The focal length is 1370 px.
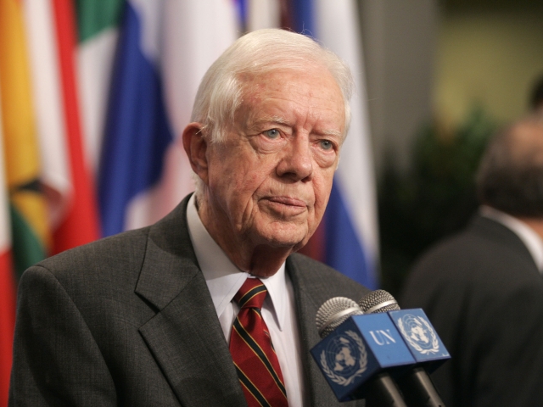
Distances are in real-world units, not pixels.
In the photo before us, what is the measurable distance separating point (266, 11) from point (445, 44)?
12.4 m

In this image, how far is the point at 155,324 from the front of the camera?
324 centimetres

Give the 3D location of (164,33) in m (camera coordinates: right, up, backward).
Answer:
(-0.50, 0.79, -6.35)

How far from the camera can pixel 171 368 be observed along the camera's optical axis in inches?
124

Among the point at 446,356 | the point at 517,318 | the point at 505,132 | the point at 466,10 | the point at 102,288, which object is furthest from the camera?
the point at 466,10

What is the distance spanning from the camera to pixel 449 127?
14.8m

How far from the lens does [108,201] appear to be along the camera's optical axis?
19.8ft

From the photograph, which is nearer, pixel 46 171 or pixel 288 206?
pixel 288 206

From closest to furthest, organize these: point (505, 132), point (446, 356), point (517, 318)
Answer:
point (446, 356) < point (517, 318) < point (505, 132)

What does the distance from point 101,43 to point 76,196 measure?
797 mm

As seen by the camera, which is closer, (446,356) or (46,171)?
(446,356)

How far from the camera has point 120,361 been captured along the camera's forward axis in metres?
3.07

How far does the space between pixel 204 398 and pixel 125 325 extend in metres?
0.25

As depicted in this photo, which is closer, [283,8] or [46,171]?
[46,171]

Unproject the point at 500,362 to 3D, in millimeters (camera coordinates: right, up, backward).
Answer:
(850, -591, -5081)

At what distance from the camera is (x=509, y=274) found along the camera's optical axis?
17.6 feet

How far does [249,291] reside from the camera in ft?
11.5

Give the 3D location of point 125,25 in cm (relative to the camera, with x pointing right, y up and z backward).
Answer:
(-65, 80, -614)

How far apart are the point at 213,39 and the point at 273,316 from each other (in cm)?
295

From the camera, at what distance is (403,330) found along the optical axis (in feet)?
8.57

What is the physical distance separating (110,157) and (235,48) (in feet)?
8.69

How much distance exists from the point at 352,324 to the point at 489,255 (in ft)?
10.5

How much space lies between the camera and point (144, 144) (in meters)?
6.14
